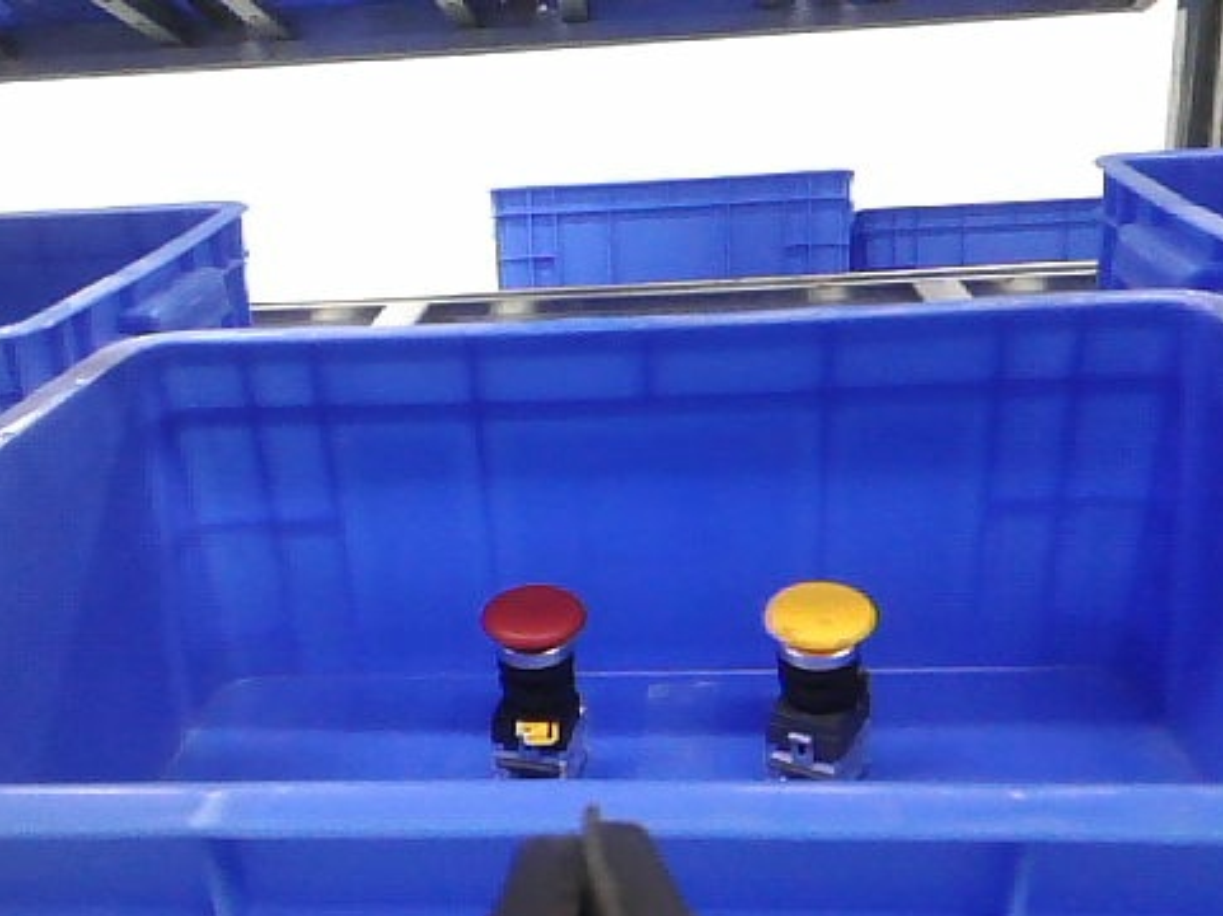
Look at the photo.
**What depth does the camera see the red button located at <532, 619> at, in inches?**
The depth of the red button located at <532, 619> is 18 in.

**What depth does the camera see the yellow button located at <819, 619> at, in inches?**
The depth of the yellow button located at <819, 619> is 17 in.

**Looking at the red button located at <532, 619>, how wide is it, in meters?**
The red button located at <532, 619> is roughly 0.04 m across.

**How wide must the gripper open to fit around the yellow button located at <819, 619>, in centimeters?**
For the yellow button located at <819, 619>, the width is 4 cm.

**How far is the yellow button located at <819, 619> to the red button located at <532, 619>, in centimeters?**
The distance of the yellow button located at <819, 619> from the red button located at <532, 619> is about 10 cm.

